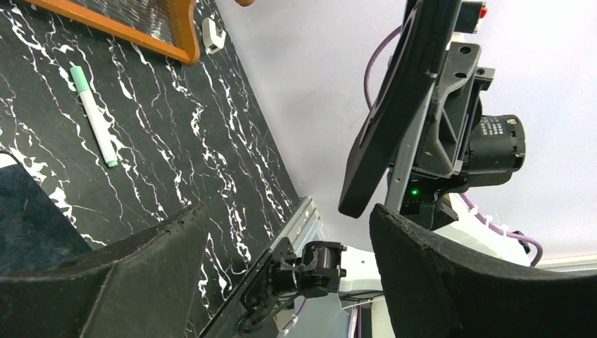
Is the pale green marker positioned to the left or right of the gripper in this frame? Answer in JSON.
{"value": "left"}
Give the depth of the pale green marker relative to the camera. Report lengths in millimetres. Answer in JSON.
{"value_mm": 356}
